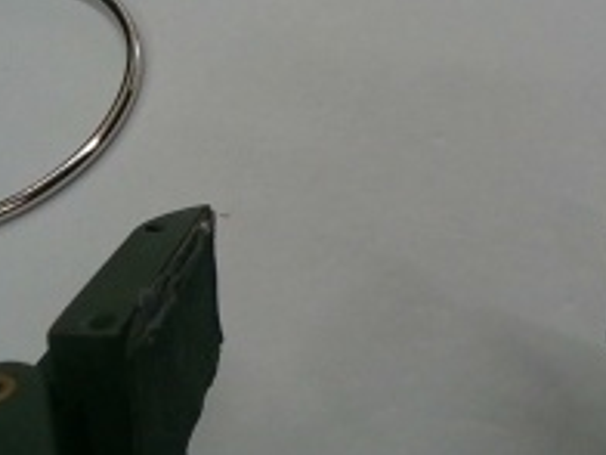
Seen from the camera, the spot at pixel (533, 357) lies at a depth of 12.0 centimetres.
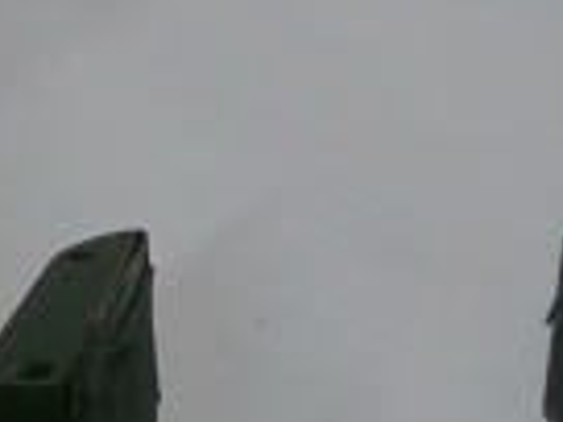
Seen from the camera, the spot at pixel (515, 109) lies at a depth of 23.3 centimetres.
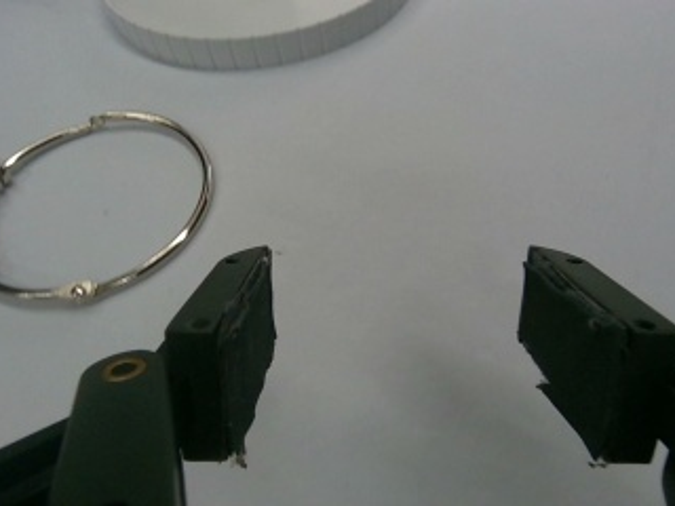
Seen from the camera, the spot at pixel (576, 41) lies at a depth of 20.2 centimetres.
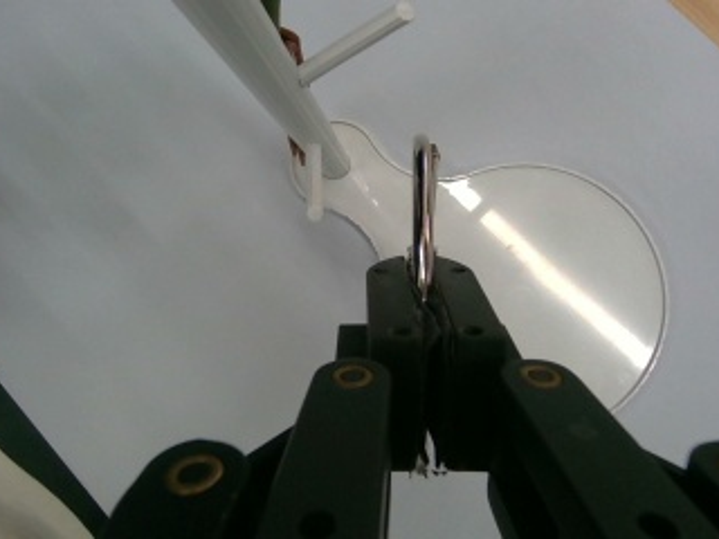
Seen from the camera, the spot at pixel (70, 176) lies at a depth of 35.3 centimetres.
